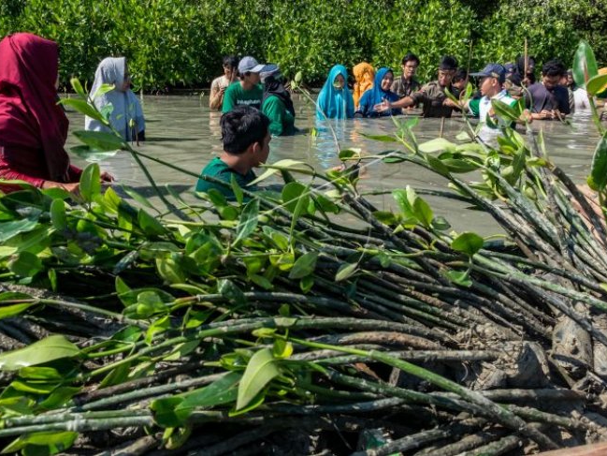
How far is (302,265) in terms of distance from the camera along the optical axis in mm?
1811

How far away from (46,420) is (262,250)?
0.65 m

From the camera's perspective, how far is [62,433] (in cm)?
160

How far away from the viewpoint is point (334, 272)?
6.62 ft

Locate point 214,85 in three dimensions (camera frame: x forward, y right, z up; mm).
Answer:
(10909, -1208, 1933)

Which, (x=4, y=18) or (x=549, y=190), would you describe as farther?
(x=4, y=18)

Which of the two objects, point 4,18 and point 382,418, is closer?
point 382,418

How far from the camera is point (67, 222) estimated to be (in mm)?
1874

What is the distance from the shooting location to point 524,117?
2130mm

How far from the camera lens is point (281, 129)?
9294 mm

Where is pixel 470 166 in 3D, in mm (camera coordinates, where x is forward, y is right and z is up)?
(2134, 448, 165)

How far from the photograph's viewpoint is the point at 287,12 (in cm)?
1885

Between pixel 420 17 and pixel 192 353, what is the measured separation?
16134 millimetres

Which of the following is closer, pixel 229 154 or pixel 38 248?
pixel 38 248

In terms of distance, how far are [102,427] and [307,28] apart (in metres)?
16.9

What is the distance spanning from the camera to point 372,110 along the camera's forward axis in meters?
12.0

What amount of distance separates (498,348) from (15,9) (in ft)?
59.0

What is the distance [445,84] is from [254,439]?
10559 mm

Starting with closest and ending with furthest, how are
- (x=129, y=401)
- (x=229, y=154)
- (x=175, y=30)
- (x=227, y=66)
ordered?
(x=129, y=401) < (x=229, y=154) < (x=227, y=66) < (x=175, y=30)

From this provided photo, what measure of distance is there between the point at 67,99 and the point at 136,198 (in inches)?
11.2

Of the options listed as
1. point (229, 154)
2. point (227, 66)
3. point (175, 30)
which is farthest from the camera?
point (175, 30)

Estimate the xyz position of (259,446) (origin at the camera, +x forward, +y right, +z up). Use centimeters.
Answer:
(174, -10, -47)

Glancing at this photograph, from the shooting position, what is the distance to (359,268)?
1983mm
